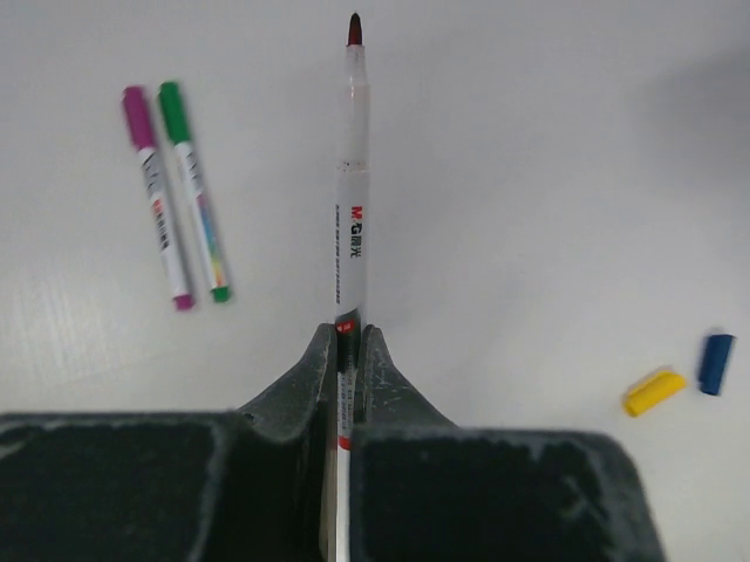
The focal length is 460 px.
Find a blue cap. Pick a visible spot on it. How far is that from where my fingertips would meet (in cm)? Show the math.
Where the fingertips would meet: pixel (377, 342), depth ≈ 14.9 cm
Blue cap: pixel (717, 350), depth ≈ 30.1 cm
Forward = object depth - fingertip depth = 30.1 - 14.9 = 15.2 cm
Right of the fingertips ≈ 22.7 cm
Down from the fingertips ≈ 2.5 cm
Straight-line distance = √(forward² + right² + down²) = √(15.2² + 22.7² + 2.5²) = 27.4 cm
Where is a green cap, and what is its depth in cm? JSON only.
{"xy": [170, 102], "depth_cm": 28.3}
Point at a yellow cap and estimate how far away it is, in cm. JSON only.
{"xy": [662, 383], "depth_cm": 29.1}
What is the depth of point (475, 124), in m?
0.315
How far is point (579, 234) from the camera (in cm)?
30.9
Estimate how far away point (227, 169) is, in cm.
28.6
